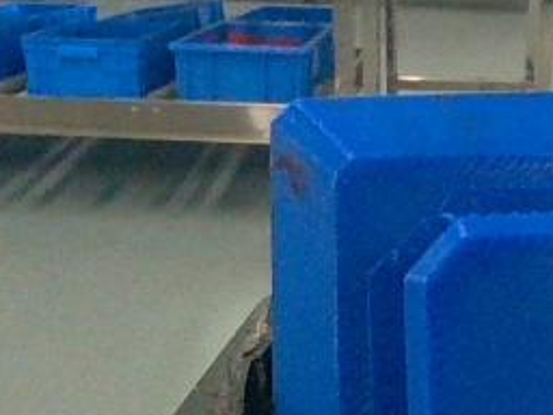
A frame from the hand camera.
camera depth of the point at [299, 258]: 3 in
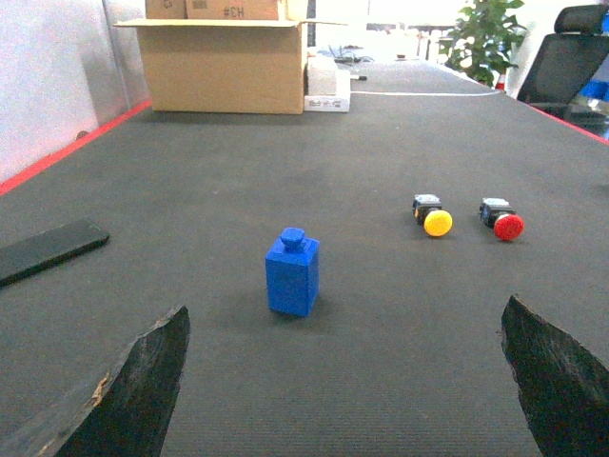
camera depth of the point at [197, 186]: 28 in
